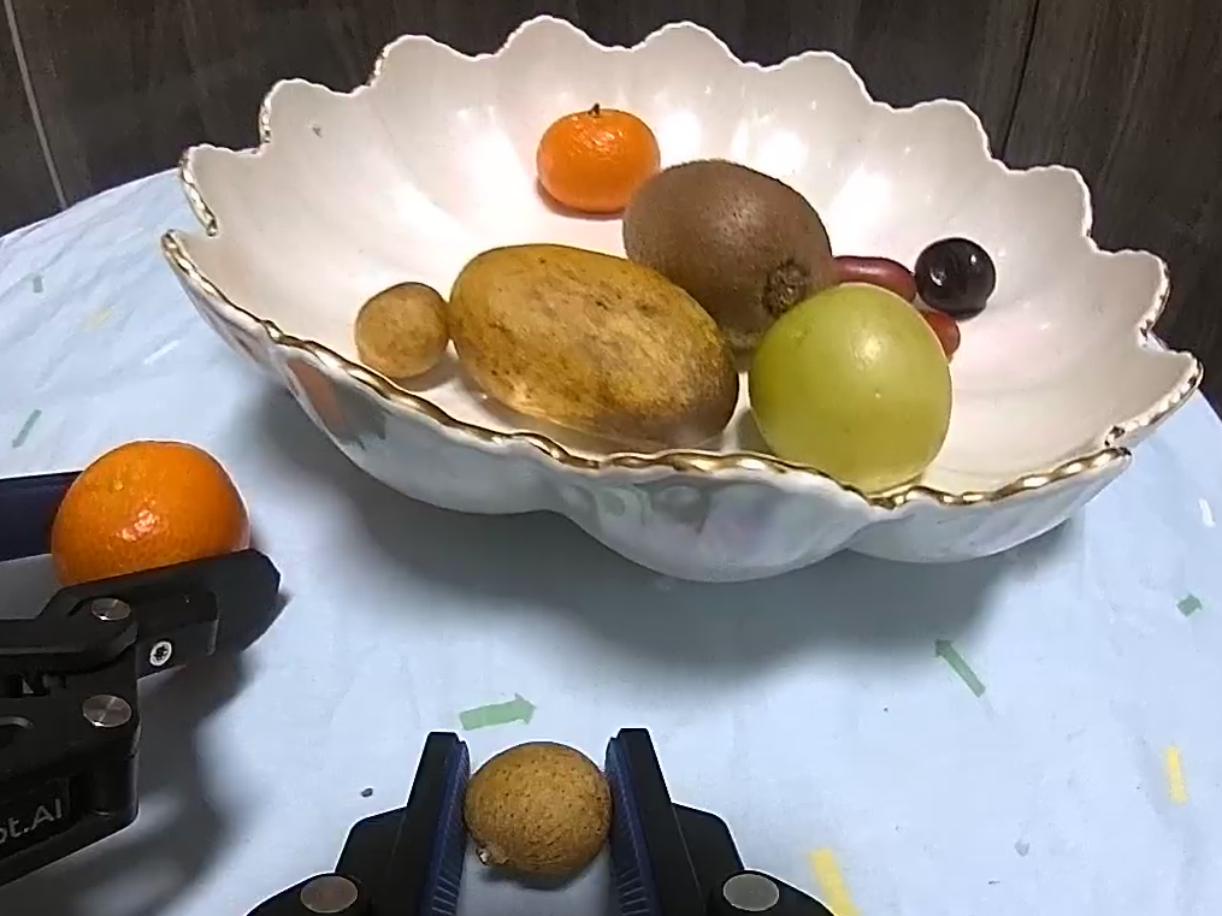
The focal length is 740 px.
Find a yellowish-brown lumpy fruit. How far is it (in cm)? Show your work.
Location: (586, 340)
Opposite edges: (450, 298), (737, 387)
Apparent size = sqrt((737 - 450)**2 + (387 - 298)**2) = 300 px
Real size ~ 7.0 cm
Distance = focal length * real size / apparent size = 740 * 7.0 / 300 = 17.3 cm
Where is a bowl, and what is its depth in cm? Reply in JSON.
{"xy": [387, 182], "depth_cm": 24.0}
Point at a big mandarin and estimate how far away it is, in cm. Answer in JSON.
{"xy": [152, 503], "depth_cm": 13.1}
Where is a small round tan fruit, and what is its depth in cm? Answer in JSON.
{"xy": [533, 802], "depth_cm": 10.8}
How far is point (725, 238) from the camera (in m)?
0.170
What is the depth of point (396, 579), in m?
0.162
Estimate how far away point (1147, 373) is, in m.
0.123
